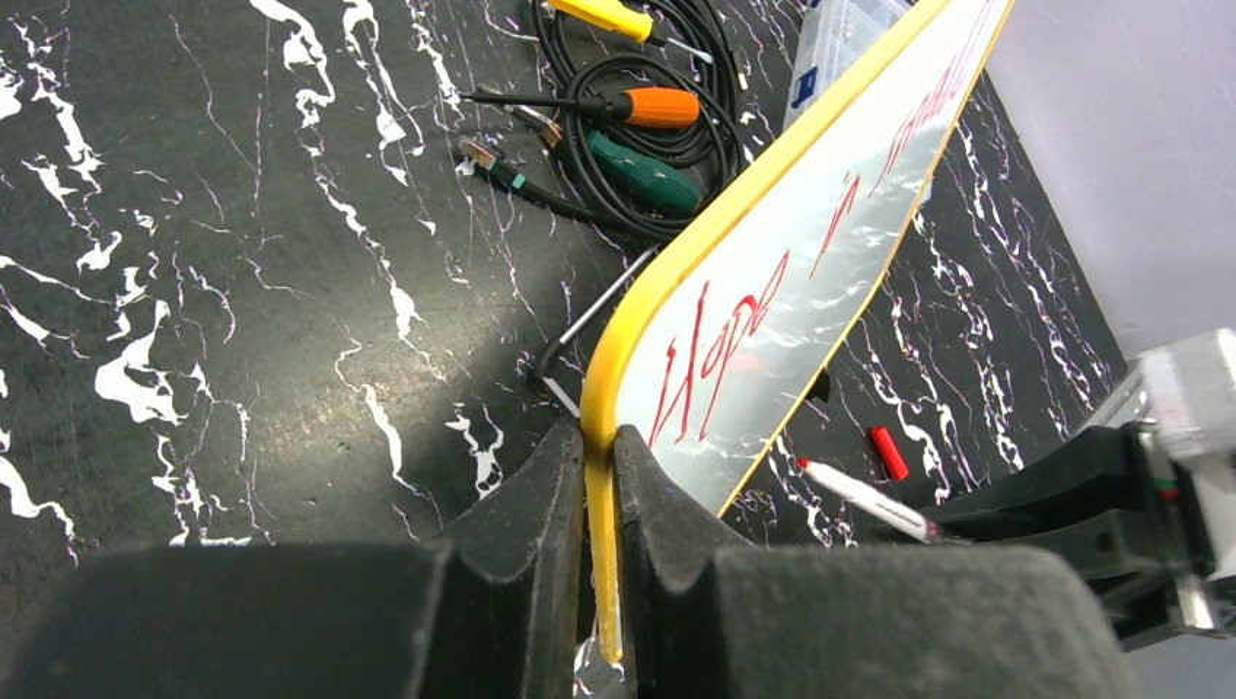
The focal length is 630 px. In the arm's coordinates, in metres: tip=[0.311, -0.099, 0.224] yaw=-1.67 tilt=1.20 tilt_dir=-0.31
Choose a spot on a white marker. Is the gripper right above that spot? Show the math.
White marker: pixel (851, 488)
Going straight down, the gripper lands at: (412, 484)
Offset right in the picture ≈ 0.156 m
Offset up in the picture ≈ -0.006 m
Picture right, in the arm's axes = (cos(yaw), sin(yaw)) = (cos(-1.67), sin(-1.67)) = (-0.099, -0.995)
Picture up, in the arm's axes = (-sin(yaw), cos(yaw)) = (0.995, -0.099)
Move = offset right × picture right + offset up × picture up = 0.156 × (-0.099, -0.995) + (-0.006) × (0.995, -0.099) = (-0.021, -0.155) m
Target = tip + move = (0.311, -0.099) + (-0.021, -0.155) = (0.290, -0.254) m
Length of the move = √((-0.021)² + (-0.155)²) = 0.156 m
Lined up (within 0.02 m)? 0.156 ≥ 0.02, so no
